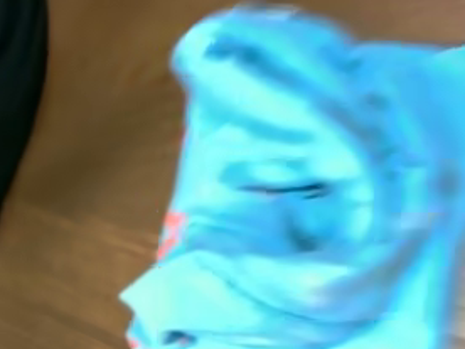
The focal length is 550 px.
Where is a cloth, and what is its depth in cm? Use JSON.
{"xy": [292, 302], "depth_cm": 23.5}
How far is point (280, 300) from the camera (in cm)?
23.6
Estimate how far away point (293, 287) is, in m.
0.231
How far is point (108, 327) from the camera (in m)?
0.388
